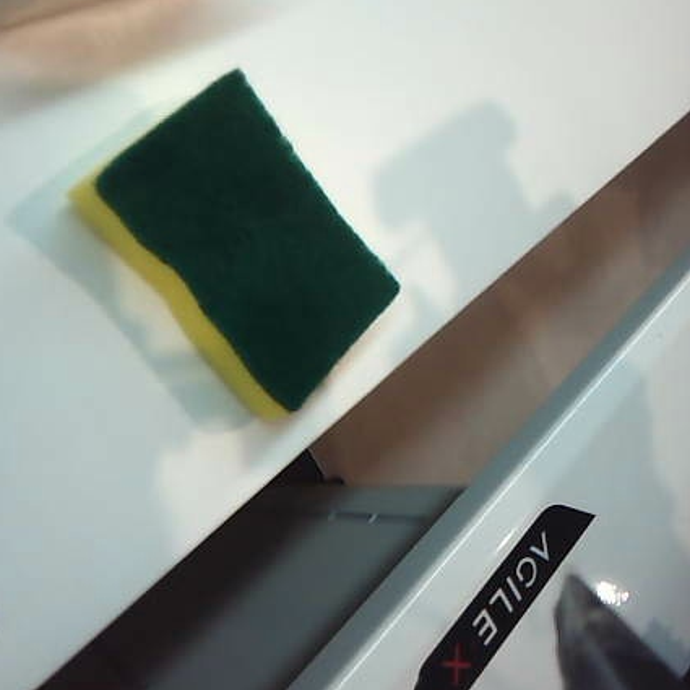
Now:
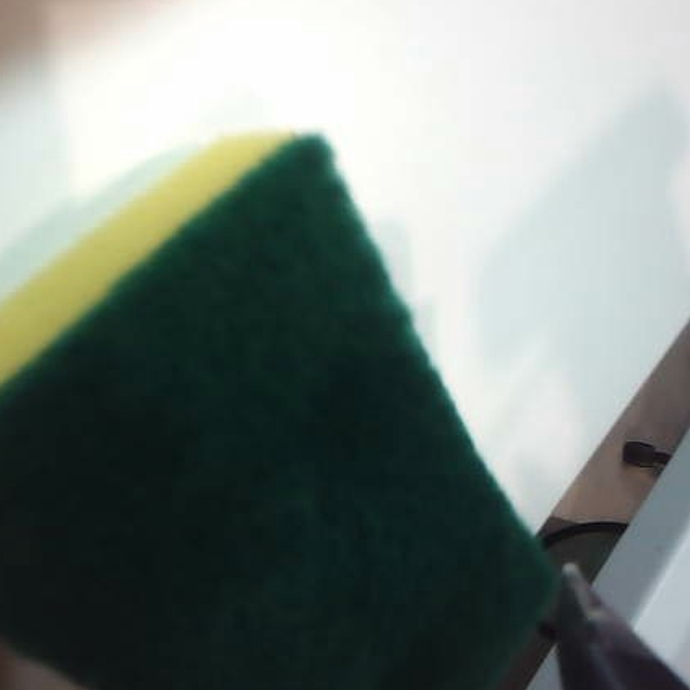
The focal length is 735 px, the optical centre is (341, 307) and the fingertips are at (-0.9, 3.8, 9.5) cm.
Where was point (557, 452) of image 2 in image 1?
[440, 289]
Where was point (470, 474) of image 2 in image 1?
[338, 226]
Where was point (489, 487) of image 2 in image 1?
[350, 233]
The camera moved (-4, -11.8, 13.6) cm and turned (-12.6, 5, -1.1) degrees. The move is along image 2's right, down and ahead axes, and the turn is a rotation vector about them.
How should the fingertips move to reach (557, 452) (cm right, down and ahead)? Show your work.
In image 1: (440, 289)
Lens distortion: small
With the camera's turn undone = (440, 289) rotated by (12.6, -5, 1.1) degrees = (379, 126)
Disparity in y = 126 − 452 = -326 px
Pixels from centre = 126 − 307 = -181 px
Depth = (focal length × move down − pixels from centre × move ahead) / disparity = (735 × (-11.8) − (-181) × 13.6) / (-326) = (-8673 − (-2461.6)) / (-326) = -6211.4 / (-326) = 19.1 cm
Right of the camera = (x − centre x) × depth / focal length = (557 − 341) × 19.1 / 735 = 5.6 cm
Down from the camera = (y − centre y) × depth / focal length = (452 − 307) × 19.1 / 735 = 3.8 cm
From the fingertips = (right, down, depth) − fingertips = (5.6, 3.8, 19.1) − (-0.9, 3.8, 9.5) = (6.5, 0.0, 9.6) cm
Between the fingers? no
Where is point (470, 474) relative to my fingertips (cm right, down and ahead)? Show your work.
In image 1: (338, 226)
Lens distortion: small
With the camera's turn undone = (338, 226) rotated by (12.6, -5, 1.1) degrees = (275, 54)
Disparity in y = 54 − 474 = -420 px
Pixels from centre = 54 − 307 = -253 px
Depth = (focal length × move down − pixels from centre × move ahead) / disparity = (735 × (-11.8) − (-253) × 13.6) / (-420) = (-8673 − (-3440.8)) / (-420) = -5232.2 / (-420) = 12.5 cm
Right of the camera = (x − centre x) × depth / focal length = (470 − 341) × 12.5 / 735 = 2.2 cm
Down from the camera = (y − centre y) × depth / focal length = (474 − 307) × 12.5 / 735 = 2.8 cm
From the fingertips = (right, down, depth) − fingertips = (2.2, 2.8, 12.5) − (-0.9, 3.8, 9.5) = (3.1, -1.0, 3.0) cm
Between the fingers? no
